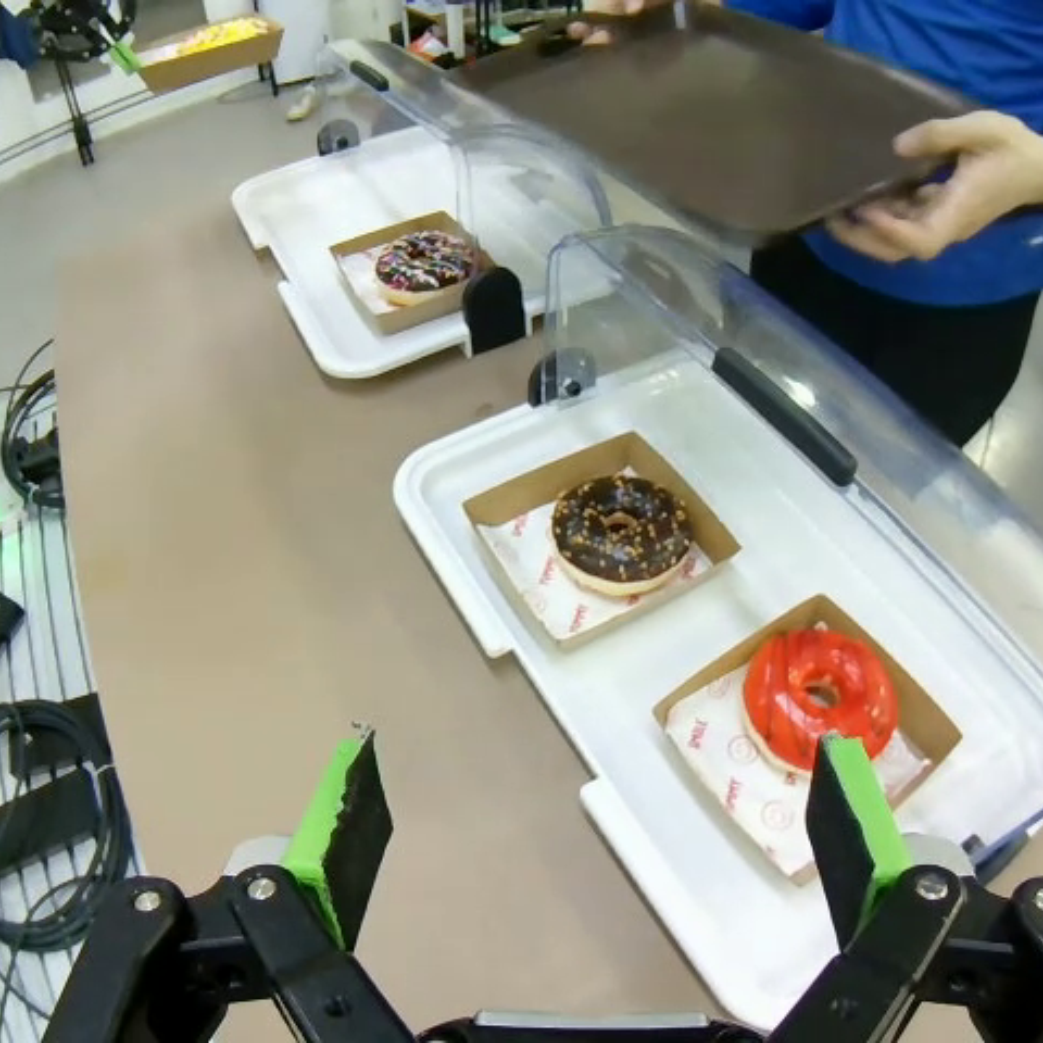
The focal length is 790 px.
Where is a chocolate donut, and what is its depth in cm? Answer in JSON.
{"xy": [620, 531], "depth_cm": 51.1}
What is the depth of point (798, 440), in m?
0.34
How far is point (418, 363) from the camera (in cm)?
66.7
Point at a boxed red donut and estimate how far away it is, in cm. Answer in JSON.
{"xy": [761, 794], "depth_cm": 43.2}
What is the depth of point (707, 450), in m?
0.60
